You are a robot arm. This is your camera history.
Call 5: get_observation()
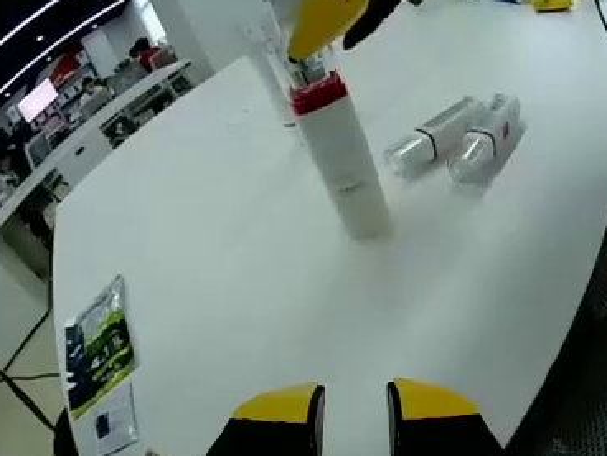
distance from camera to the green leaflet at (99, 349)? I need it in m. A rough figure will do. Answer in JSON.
{"result_m": 0.32}
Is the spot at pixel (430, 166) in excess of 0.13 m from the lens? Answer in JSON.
{"result": true}
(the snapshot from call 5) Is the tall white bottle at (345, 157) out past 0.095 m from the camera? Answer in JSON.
{"result": true}
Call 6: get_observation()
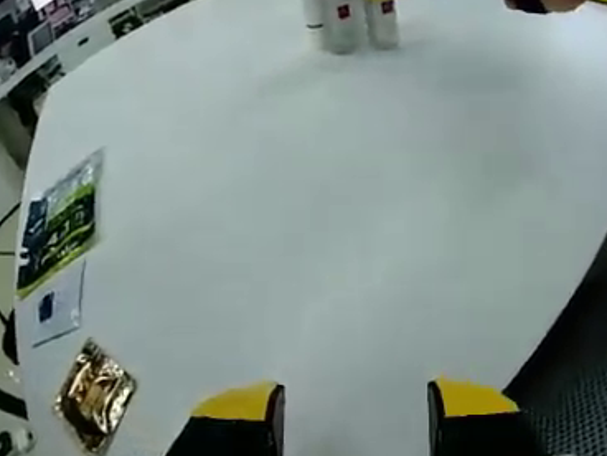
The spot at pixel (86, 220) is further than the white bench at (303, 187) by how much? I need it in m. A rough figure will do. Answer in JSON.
{"result_m": 0.04}
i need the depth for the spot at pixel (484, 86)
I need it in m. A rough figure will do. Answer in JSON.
{"result_m": 0.27}
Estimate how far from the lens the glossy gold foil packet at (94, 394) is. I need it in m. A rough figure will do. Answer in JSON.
{"result_m": 0.17}
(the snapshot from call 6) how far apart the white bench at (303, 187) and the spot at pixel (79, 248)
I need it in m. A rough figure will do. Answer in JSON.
{"result_m": 0.20}
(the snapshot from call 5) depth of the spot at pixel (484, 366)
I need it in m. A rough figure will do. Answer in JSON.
{"result_m": 0.17}
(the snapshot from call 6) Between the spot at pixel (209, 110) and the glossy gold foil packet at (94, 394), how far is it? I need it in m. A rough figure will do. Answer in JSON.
{"result_m": 0.28}
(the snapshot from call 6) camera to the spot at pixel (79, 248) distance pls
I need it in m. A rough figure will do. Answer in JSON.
{"result_m": 0.26}
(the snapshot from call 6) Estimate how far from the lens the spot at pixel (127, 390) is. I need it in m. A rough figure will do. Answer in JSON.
{"result_m": 0.17}
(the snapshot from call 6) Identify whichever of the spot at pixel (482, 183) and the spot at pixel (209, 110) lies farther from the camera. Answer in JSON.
{"result": "spot at pixel (209, 110)"}
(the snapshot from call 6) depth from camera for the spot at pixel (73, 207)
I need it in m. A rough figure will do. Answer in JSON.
{"result_m": 0.30}
